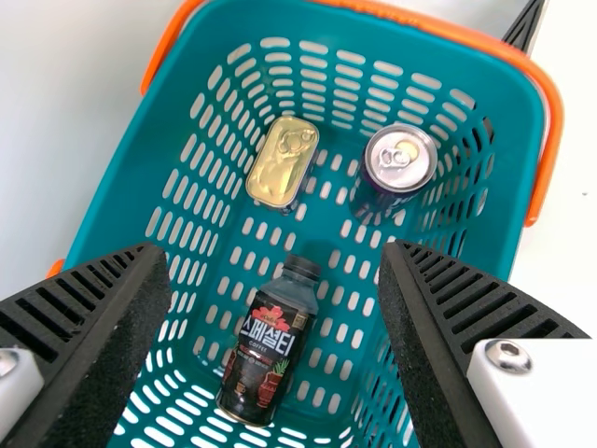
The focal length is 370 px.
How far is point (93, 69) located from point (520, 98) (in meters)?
0.373

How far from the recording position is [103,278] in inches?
3.83

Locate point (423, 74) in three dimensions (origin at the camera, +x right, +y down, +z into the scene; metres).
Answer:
(0.104, -0.121, 0.303)

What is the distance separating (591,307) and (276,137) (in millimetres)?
316

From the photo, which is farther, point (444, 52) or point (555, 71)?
point (555, 71)

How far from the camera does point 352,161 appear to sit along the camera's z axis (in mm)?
441

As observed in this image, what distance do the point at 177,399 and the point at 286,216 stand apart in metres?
0.221

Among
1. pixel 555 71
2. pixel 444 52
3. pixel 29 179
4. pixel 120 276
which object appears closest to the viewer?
pixel 120 276

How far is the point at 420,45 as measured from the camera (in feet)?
0.910

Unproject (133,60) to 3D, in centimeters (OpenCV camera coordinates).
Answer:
(-16.1, -15.4, 35.2)

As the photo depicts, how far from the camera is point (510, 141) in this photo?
253 millimetres

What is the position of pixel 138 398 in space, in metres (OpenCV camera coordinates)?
(-0.139, 0.156, 0.313)

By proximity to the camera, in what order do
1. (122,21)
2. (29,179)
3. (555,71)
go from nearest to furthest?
(555,71)
(29,179)
(122,21)

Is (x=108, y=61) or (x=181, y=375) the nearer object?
(x=108, y=61)

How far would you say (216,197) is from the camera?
1.241 ft

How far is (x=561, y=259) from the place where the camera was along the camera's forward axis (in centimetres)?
27.1

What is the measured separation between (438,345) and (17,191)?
393 mm

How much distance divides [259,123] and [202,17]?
15.3 cm

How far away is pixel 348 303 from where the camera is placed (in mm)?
411

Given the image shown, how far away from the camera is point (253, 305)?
35.8 centimetres

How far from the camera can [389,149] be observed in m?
0.280

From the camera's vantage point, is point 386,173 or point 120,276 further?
point 386,173

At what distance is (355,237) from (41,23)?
15.74 inches
